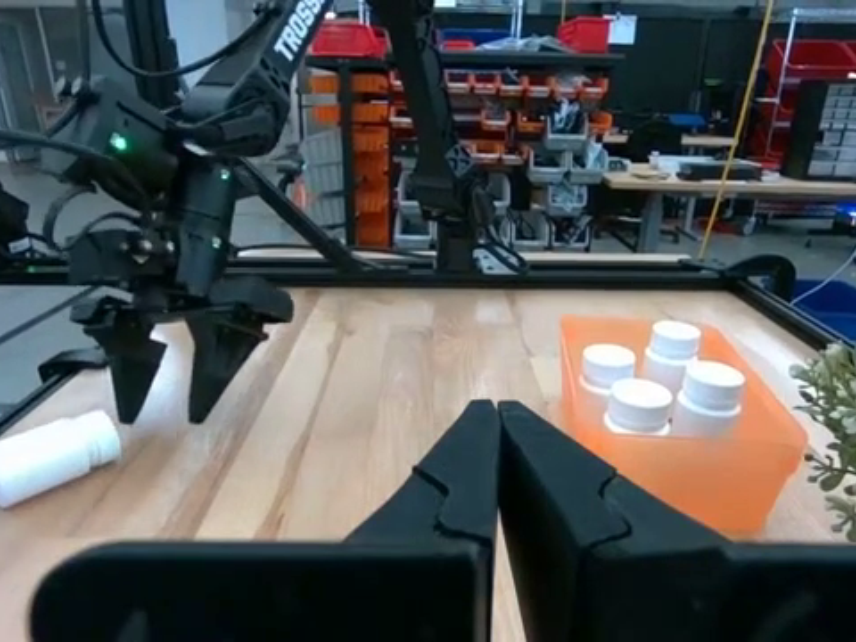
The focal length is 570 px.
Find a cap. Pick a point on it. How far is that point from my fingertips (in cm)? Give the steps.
Where the fingertips would meet: at (491, 418), depth: about 10.9 cm
Cap: at (609, 359), depth: about 37.8 cm
Forward = object depth - fingertip depth = 37.8 - 10.9 = 26.9 cm
Right of the fingertips: about 10.4 cm
Down from the fingertips: about 0.7 cm
Straight-line distance = sqrt(forward^2 + right^2 + down^2) = sqrt(26.9^2 + 10.4^2 + 0.7^2) = 28.8 cm
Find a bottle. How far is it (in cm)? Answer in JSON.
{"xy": [708, 402], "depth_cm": 33.6}
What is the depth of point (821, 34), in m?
3.610
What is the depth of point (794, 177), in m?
2.237
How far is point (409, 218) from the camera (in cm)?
249.6
